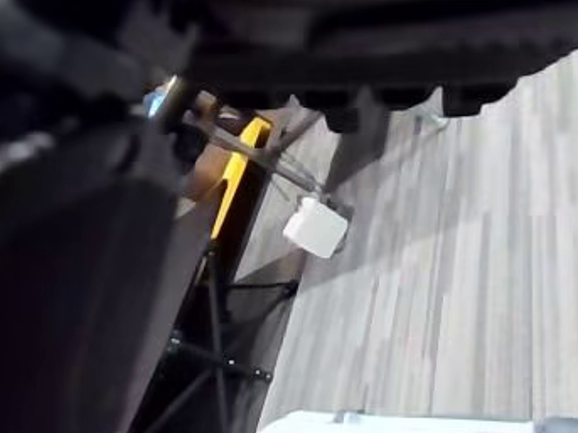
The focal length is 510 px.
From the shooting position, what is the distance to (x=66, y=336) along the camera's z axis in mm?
62

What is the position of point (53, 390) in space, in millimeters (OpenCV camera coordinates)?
(-28, 21, 64)

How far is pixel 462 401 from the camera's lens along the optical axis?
0.962 meters

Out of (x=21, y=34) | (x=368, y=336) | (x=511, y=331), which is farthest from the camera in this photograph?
(x=368, y=336)

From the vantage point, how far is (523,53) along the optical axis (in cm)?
6.5

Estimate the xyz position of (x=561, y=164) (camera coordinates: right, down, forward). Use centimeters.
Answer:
(54.5, -10.4, 98.3)

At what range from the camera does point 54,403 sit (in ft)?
0.212

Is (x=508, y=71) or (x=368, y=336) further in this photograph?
(x=368, y=336)

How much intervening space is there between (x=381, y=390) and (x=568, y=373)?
0.443m

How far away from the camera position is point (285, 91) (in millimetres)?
85

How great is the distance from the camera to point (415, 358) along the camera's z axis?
1112mm

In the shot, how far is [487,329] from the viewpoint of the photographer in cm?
97.7

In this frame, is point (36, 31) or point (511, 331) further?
point (511, 331)

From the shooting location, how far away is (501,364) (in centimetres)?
92.5

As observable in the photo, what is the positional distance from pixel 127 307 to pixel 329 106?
0.053 metres

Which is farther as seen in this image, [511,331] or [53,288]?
[511,331]

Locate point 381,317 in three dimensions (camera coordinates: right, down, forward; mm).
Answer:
(233, 251, 1260)

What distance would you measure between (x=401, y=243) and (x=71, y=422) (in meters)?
1.287

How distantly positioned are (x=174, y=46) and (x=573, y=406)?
915 millimetres

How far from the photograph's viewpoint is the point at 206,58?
0.218 feet

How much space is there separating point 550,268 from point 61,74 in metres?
1.003

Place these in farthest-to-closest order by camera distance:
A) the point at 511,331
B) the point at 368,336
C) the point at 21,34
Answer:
the point at 368,336
the point at 511,331
the point at 21,34

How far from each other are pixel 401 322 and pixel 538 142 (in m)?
0.507
